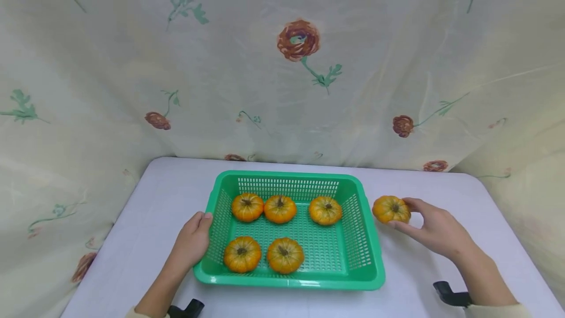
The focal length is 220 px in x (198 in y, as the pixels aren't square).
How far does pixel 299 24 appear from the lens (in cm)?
35.5

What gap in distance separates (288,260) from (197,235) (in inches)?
7.55

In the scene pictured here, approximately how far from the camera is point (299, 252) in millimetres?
477

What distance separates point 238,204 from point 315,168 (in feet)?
0.823

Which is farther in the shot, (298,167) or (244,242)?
(298,167)

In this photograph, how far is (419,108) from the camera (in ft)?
1.573

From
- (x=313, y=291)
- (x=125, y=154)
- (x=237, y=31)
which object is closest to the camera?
(x=237, y=31)

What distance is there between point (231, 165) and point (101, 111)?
34.3cm

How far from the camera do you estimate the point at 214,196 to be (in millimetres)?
504

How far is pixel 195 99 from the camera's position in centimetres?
50.0

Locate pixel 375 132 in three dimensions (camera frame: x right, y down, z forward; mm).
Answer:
(256, -73, 578)

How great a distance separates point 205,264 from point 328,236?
29.0cm

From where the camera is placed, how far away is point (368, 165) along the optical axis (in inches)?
27.41

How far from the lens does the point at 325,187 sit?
0.603 m

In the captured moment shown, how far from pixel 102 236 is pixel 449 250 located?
71.7 cm

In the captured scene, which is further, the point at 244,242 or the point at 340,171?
the point at 340,171

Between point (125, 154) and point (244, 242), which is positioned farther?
point (125, 154)

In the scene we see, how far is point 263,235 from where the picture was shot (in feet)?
1.786

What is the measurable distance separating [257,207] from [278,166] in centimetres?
17.3

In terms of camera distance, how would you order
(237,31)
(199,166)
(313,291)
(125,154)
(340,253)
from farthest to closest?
(199,166)
(125,154)
(340,253)
(313,291)
(237,31)

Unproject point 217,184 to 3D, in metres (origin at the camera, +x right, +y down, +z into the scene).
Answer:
(-0.134, 0.068, 0.521)

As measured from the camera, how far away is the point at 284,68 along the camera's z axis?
1.399ft

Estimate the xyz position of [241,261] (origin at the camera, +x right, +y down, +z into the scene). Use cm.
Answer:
(-6.8, 23.2, 45.5)
